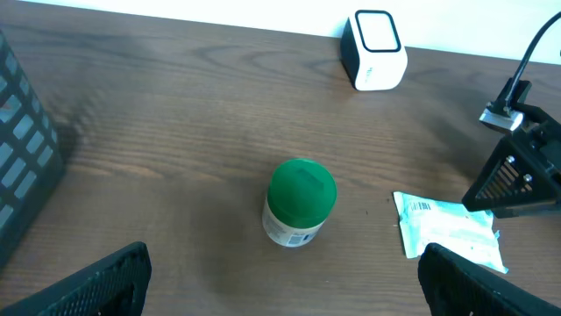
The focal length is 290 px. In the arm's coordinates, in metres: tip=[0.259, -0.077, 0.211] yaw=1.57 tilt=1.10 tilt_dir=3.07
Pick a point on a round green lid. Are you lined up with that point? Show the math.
Round green lid: at (302, 189)
Spot straight below the gripper: below the picture
Gap right in the picture ≈ 0.041 m
Gap up in the picture ≈ 0.108 m
Picture right, in the arm's axes = (cos(yaw), sin(yaw)) = (cos(1.57), sin(1.57)) = (0.001, 1.000)
Picture up, in the arm's axes = (-sin(yaw), cos(yaw)) = (-1.000, 0.001)
Move = gap right · picture right + gap up · picture up = 0.041 · (0.001, 1.000) + 0.108 · (-1.000, 0.001) = (-0.108, 0.041) m
New position = tip + move = (0.259, -0.077) + (-0.108, 0.041) = (0.151, -0.036) m
Distance to move = √((-0.108)² + 0.041²) = 0.116 m
Lined up (within 0.02 m)? 0.116 ≥ 0.02, so no
